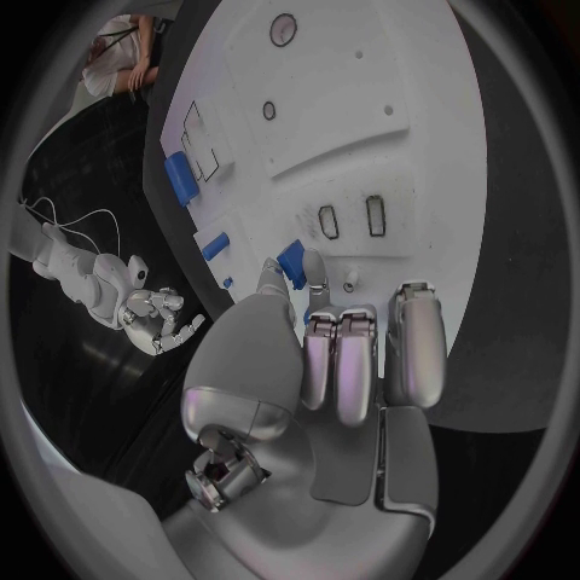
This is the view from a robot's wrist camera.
Work out which of the point at (359, 257) and the point at (230, 296) is closer to the camera.

Should be the point at (359, 257).

Work out whether the point at (210, 262) or the point at (158, 400) is the more distant one.

The point at (158, 400) sits farther back.

What's the camera's distance to the point at (394, 283) in meters?

The point at (394, 283) sits about 0.124 m away.

Of the point at (192, 224) and the point at (378, 127), which has the smaller depth?

The point at (378, 127), it seems.

If you measured straight from the point at (192, 224) to the point at (210, 262) with a ruler, what would you get in meters?

Looks like 0.089 m.

